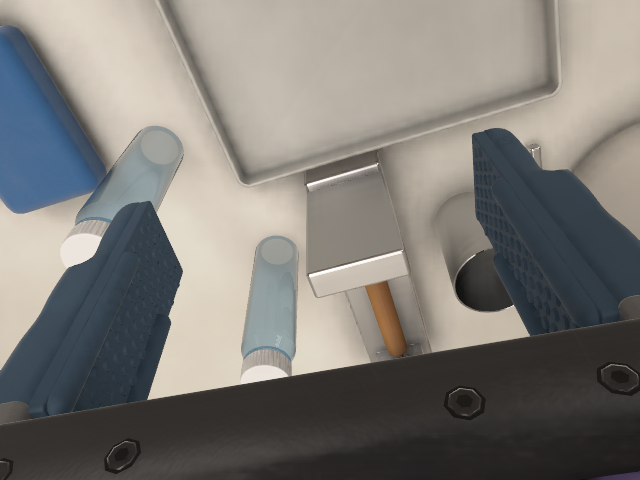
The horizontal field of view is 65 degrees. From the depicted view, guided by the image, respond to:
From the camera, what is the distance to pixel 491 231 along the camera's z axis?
0.14 metres

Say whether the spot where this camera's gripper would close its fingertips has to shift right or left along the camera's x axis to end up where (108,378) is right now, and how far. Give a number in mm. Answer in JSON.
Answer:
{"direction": "left", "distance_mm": 45}

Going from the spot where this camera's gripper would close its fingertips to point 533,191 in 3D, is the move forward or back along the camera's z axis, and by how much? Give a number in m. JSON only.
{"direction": "back", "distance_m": 0.044}

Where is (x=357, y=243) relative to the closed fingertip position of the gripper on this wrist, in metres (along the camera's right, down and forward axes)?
(0.028, 0.012, 0.201)

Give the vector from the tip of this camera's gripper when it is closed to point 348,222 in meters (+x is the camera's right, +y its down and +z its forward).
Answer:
(0.023, -0.003, 0.227)

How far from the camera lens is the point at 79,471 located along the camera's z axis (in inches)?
2.49

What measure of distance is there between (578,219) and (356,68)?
1.118ft

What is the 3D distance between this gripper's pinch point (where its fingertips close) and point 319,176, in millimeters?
291

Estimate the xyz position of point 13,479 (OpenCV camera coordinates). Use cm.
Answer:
(-3.9, 3.1, 6.4)

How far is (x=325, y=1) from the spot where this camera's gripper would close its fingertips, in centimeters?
28.6

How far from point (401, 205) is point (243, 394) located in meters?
0.43

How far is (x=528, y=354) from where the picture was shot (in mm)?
63

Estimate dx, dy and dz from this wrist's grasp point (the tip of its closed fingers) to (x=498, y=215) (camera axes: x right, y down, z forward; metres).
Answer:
(0.047, 0.004, -0.024)

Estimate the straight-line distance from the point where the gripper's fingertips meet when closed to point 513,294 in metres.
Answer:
0.06

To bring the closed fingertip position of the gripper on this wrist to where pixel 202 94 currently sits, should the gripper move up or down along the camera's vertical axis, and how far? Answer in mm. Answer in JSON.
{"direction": "up", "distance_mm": 106}

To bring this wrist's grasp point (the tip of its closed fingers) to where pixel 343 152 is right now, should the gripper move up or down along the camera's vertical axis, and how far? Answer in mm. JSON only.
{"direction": "up", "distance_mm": 66}

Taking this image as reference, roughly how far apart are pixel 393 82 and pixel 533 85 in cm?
11.8

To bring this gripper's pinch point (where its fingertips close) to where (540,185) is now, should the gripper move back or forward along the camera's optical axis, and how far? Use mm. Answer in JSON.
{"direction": "back", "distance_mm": 43}

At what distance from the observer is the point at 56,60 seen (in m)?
0.41

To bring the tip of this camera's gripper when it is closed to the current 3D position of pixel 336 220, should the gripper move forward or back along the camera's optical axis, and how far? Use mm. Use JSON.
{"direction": "forward", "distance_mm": 235}
